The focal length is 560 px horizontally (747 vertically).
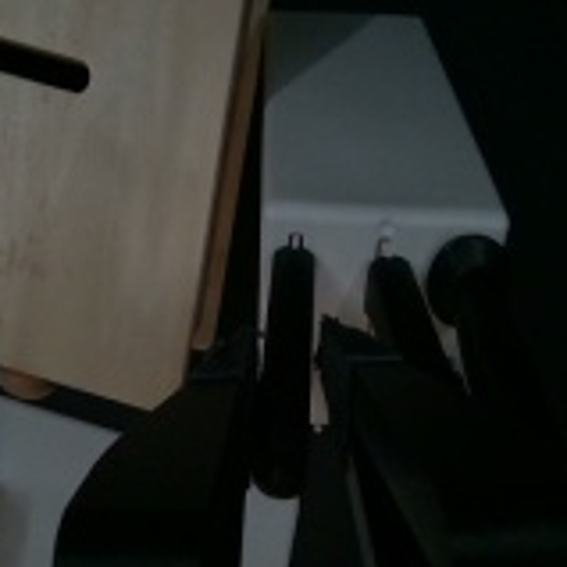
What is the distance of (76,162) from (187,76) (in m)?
0.040

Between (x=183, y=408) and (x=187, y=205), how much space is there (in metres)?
0.083

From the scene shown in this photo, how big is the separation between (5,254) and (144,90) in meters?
0.060

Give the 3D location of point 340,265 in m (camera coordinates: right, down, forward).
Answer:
(0.016, -0.004, 0.155)

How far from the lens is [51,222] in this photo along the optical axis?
6.91 inches

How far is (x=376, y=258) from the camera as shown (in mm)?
155

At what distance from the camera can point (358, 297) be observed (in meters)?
0.159

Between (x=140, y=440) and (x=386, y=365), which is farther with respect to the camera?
(x=386, y=365)

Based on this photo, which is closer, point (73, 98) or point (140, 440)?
point (140, 440)

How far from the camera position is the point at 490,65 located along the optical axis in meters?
0.279

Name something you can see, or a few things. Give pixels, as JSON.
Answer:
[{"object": "white knife block", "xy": [376, 133]}, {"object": "cleaver handle", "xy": [290, 272]}]

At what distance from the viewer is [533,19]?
0.910 feet

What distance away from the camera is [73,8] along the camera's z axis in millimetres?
171

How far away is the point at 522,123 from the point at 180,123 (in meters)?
0.185

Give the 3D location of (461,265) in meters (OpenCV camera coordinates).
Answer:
(0.047, -0.004, 0.149)

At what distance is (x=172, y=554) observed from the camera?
0.230 feet

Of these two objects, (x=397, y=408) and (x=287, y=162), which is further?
(x=287, y=162)

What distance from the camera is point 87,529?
7.1 centimetres
